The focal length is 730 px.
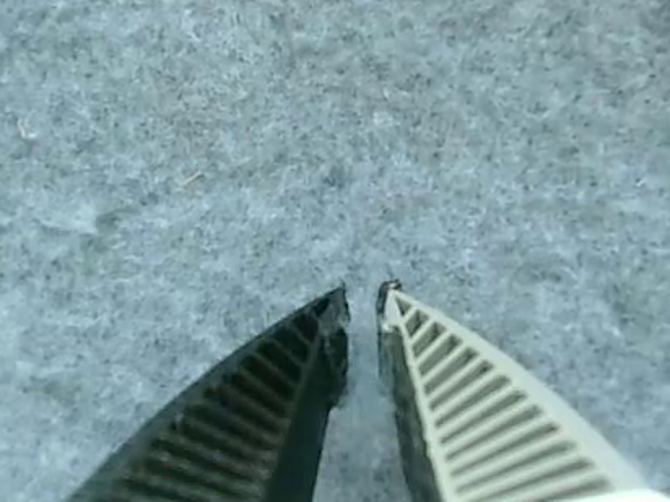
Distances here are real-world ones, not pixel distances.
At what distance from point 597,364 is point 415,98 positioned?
56 mm

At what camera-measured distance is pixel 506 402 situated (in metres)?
0.10

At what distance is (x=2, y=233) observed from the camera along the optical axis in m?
0.15

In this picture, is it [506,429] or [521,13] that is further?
[521,13]

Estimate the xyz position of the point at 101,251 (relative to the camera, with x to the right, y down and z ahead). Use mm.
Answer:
(-45, 0, 145)

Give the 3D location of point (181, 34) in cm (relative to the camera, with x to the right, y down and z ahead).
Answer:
(-2.9, -4.1, 14.1)

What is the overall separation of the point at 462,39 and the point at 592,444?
0.07 metres

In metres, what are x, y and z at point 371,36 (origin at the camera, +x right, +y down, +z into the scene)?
(0.007, -0.039, 0.132)

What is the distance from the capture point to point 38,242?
0.15 m

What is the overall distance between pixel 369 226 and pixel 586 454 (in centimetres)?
5.9

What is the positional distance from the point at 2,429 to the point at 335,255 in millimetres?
75

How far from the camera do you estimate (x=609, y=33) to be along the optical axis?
0.12 meters

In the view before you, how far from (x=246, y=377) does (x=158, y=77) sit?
6.6 cm

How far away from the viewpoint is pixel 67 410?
147mm

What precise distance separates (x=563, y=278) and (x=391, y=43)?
0.170ft

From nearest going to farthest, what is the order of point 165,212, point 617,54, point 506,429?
point 506,429 → point 617,54 → point 165,212

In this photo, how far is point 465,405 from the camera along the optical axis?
0.319ft

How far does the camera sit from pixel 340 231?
133 mm

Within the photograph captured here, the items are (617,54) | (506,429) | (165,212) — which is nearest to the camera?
(506,429)

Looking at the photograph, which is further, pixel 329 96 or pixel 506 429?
pixel 329 96

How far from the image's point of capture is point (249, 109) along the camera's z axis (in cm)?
13.7

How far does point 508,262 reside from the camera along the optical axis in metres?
0.13

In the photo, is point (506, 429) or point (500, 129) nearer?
point (506, 429)
